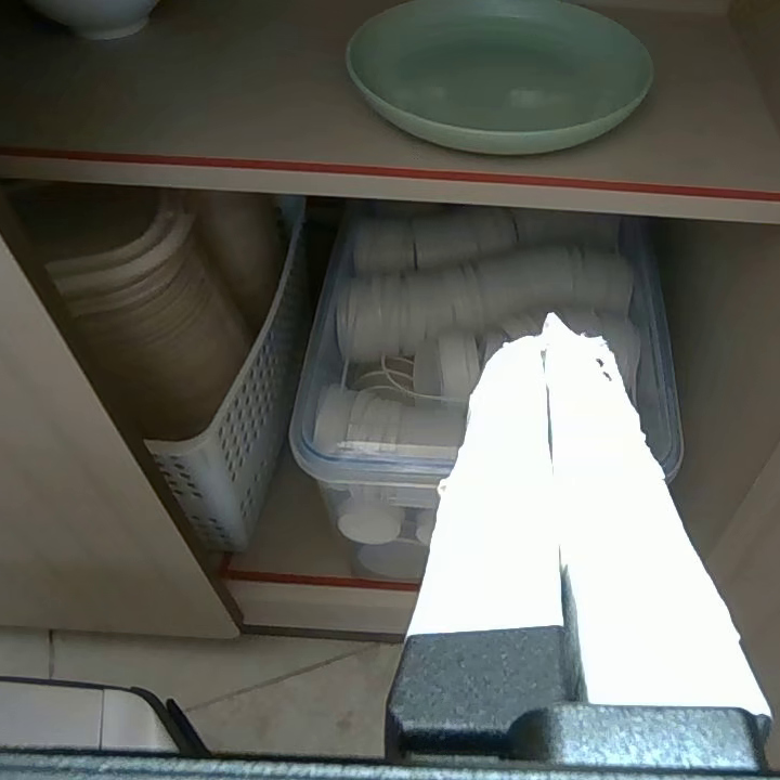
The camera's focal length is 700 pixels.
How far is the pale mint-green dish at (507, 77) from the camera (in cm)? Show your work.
Real span ≈ 19.5 cm
Opposite edges: (351, 77), (651, 77)
Span in pixels = 651 − 351 = 300 px
Distance = focal length × real span / span in pixels = 700 × 19.5 / 300 = 45.5 cm
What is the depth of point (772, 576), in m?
0.444
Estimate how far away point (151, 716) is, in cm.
44.6
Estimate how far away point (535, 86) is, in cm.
48.3
